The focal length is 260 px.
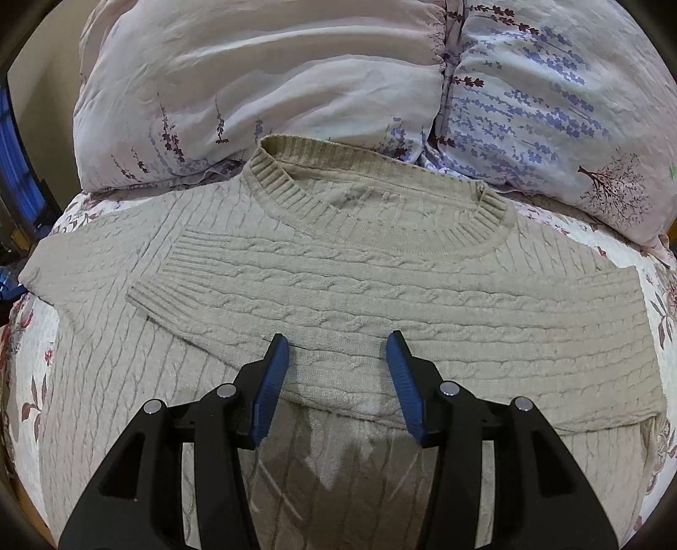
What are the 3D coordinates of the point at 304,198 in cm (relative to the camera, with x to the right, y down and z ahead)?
(-2.4, -5.7, 18.5)

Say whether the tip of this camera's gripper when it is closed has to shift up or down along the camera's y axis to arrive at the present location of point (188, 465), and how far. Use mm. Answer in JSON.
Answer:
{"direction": "down", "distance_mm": 54}

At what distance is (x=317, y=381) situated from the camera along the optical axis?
4.35 inches

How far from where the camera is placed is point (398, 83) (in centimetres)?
15.6

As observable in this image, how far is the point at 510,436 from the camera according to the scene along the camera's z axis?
0.169ft

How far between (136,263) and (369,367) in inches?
7.59

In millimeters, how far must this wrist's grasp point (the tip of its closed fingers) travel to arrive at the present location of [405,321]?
36

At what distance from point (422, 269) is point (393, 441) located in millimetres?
99

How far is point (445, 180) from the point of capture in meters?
0.191

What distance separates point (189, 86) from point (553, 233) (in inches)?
12.95

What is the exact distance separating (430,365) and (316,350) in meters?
0.054

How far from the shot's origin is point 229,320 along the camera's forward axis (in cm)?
12.9

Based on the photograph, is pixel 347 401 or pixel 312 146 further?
pixel 312 146

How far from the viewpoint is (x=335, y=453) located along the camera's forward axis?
93 millimetres

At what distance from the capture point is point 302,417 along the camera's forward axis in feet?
0.340

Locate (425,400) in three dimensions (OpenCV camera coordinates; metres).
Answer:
(0.027, 0.039, 0.072)

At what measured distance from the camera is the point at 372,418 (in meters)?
0.101

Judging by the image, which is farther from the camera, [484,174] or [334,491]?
[484,174]

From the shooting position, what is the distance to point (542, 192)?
0.196 meters

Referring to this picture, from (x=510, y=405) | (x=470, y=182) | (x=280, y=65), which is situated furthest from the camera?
(x=470, y=182)

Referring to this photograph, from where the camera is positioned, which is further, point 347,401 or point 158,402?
point 347,401

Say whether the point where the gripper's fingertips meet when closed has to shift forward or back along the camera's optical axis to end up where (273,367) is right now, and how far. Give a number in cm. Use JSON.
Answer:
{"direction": "back", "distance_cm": 3.8}

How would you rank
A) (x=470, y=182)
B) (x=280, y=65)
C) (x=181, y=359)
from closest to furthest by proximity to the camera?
1. (x=181, y=359)
2. (x=280, y=65)
3. (x=470, y=182)

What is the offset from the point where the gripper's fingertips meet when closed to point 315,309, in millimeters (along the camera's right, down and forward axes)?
(-13, -19, 4)

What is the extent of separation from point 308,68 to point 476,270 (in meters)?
0.187

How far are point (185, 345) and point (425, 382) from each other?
12.5cm

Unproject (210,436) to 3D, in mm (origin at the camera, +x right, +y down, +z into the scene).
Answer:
(-34, 43, 54)
